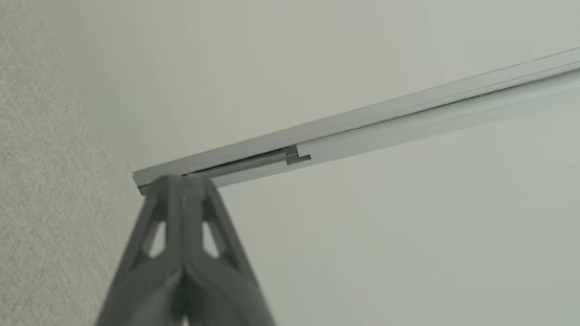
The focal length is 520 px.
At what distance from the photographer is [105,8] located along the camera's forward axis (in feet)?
2.112

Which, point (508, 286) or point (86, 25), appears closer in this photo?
point (86, 25)

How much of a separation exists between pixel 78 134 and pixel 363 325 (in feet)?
2.224

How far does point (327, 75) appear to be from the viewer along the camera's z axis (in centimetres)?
69.9

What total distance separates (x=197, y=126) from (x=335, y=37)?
221mm

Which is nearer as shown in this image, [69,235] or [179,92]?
[69,235]

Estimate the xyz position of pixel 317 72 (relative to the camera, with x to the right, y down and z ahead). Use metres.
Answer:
(0.033, -0.119, 0.697)

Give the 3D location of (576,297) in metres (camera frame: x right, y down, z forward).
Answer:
(0.404, 0.193, 0.819)

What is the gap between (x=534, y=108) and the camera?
714mm

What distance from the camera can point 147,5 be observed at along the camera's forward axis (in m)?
0.645

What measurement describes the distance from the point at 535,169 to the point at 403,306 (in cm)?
28.0

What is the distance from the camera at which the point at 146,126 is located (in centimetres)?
71.4

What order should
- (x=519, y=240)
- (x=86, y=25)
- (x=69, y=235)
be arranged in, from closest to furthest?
(x=69, y=235) → (x=86, y=25) → (x=519, y=240)

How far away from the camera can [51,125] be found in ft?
0.966

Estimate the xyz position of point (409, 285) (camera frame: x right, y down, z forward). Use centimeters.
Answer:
(17.7, 18.7, 83.6)

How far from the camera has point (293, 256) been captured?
32.84 inches

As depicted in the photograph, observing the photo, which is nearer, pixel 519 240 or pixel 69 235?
pixel 69 235

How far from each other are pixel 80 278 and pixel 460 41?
1.850ft

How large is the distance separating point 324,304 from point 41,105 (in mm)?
671

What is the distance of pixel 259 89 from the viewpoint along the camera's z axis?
2.313ft

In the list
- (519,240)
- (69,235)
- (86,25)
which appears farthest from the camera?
(519,240)

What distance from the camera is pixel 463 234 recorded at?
0.801 m

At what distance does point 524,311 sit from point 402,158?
0.301 metres
